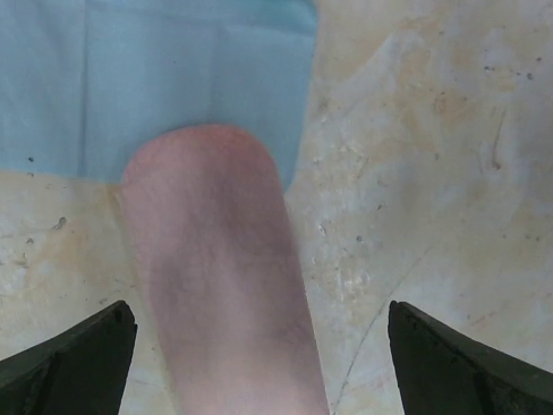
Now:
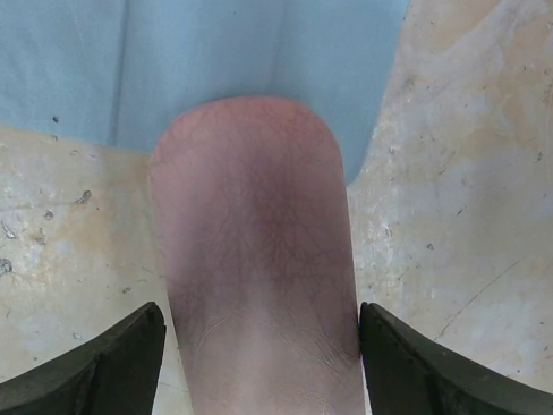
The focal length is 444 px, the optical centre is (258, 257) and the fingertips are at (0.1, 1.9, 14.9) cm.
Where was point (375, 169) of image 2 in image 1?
[304, 178]
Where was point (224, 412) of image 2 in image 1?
[202, 392]
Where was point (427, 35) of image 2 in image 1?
[333, 68]
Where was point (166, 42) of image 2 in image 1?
[120, 89]
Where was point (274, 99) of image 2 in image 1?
[216, 126]
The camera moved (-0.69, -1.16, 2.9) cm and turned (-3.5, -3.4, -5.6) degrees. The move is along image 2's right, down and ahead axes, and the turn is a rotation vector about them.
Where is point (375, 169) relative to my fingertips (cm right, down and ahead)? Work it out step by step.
In image 1: (304, 178)
Lens distortion: small
Corrected for the turn = (304, 178) rotated by (3.5, 3.4, 5.6) degrees = (341, 155)
Parallax in x = 341 - 375 = -34 px
Pixels from centre = 341 - 258 = 83 px
Depth = (focal length * move right - pixels from centre * move ahead) / parallax = (444 * (-0.69) - 83 * 2.9) / (-34) = (-306.36 - 240.7) / (-34) = -547.06 / (-34) = 16.1 cm
Right of the camera = (x - centre x) * depth / focal length = (375 - 258) * 16.1 / 444 = 4.2 cm
Down from the camera = (y - centre y) * depth / focal length = (169 - 257) * 16.1 / 444 = -3.2 cm
Offset = (right, down, depth) - fingertips = (4.2, -3.2, 16.1) - (0.1, 1.9, 14.9) = (4.1, -5.1, 1.2) cm
Between the fingers? no
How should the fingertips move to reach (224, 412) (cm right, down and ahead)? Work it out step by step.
In image 1: (202, 392)
Lens distortion: small
Corrected for the turn = (202, 392) rotated by (3.5, 3.4, 5.6) degrees = (218, 357)
Parallax in y = 357 - 412 = -55 px
Pixels from centre = 357 - 257 = 100 px
Depth = (focal length * move down - pixels from centre * move ahead) / parallax = (444 * (-1.16) - 100 * 2.9) / (-55) = (-515.04 - 290) / (-55) = -805.04 / (-55) = 14.6 cm
Right of the camera = (x - centre x) * depth / focal length = (224 - 258) * 14.6 / 444 = -1.1 cm
Down from the camera = (y - centre y) * depth / focal length = (412 - 257) * 14.6 / 444 = 5.1 cm
Offset = (right, down, depth) - fingertips = (-1.1, 5.1, 14.6) - (0.1, 1.9, 14.9) = (-1.2, 3.2, -0.3) cm
Between the fingers? maybe
